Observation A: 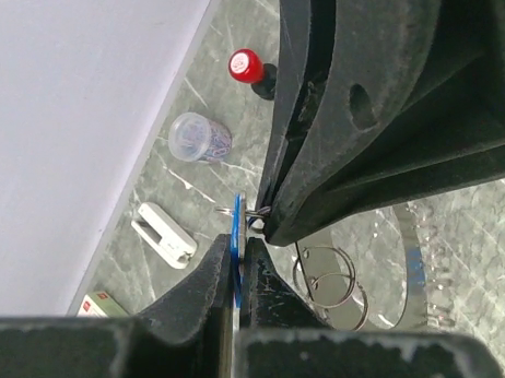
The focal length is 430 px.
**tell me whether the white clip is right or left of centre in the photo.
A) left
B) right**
A) left

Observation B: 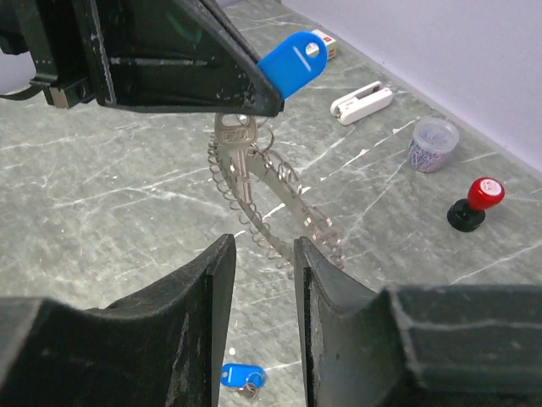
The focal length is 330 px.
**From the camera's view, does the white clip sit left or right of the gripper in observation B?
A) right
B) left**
A) right

